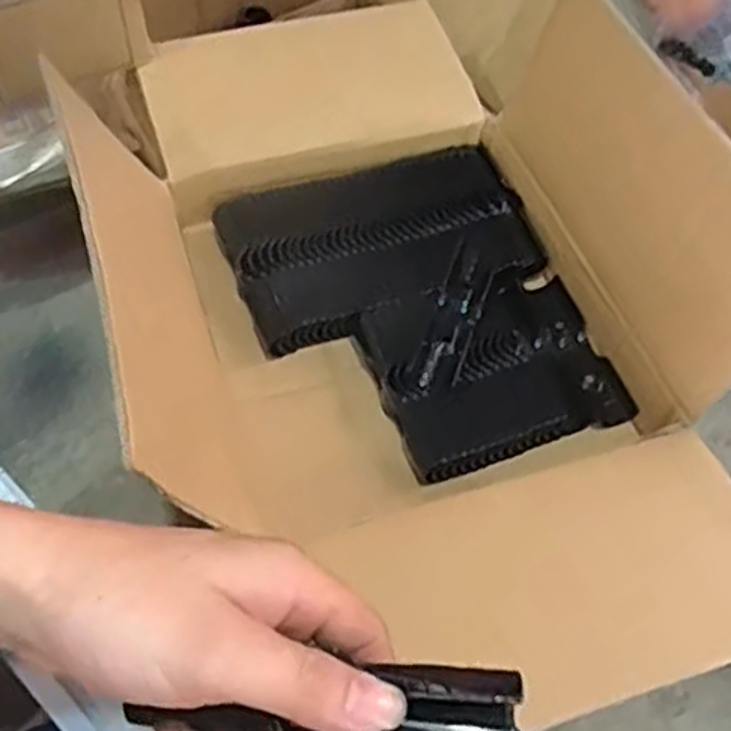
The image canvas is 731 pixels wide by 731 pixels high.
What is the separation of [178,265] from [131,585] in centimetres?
38.6

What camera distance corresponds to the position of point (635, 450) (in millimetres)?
531

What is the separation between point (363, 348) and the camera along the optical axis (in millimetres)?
609

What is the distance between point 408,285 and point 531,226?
13.0 centimetres

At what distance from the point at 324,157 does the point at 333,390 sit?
19.4 centimetres

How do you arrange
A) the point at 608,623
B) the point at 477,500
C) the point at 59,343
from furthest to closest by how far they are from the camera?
the point at 59,343 > the point at 477,500 > the point at 608,623

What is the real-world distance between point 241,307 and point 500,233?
206 mm

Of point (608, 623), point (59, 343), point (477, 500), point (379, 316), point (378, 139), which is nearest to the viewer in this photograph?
point (608, 623)

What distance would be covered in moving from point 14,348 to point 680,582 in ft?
2.220

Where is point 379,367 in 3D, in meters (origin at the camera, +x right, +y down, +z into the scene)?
(0.009, 0.001, 0.593)

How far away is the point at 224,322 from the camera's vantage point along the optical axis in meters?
0.632

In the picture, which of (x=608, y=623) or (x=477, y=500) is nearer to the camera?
(x=608, y=623)

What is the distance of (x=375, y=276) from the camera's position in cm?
63.1

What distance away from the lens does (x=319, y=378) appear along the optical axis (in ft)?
2.054

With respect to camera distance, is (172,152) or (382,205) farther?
(382,205)

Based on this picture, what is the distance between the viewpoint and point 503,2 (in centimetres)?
88.7

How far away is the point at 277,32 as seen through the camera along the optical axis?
723mm

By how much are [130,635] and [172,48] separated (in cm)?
57.3

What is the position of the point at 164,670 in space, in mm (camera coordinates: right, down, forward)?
(-58, 87, 251)

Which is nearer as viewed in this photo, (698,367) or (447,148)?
(698,367)

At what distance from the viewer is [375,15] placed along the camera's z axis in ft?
2.389

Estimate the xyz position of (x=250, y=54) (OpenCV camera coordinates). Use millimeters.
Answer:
(-95, -257, 709)

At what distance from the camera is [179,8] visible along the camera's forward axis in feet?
2.764
